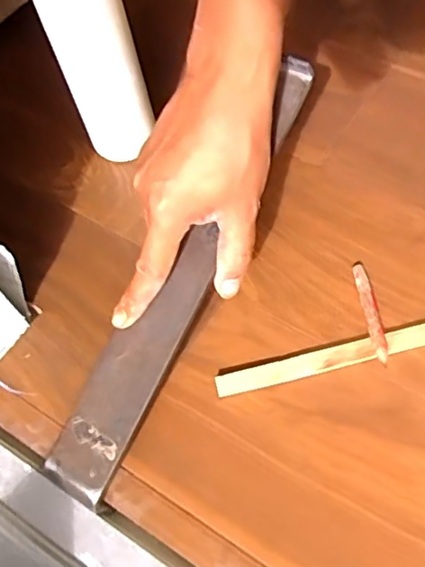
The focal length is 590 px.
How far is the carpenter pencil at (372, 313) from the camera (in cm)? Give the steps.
Opposite edges: (356, 262), (385, 364)
Real span parallel to the image plane: about 8.2 cm
Span in pixels = sqrt((385 - 356)^2 + (364 - 262)^2) = 106 px
Depth = focal length * real span / span in pixels = 590 * 8.2 / 106 = 45.6 cm
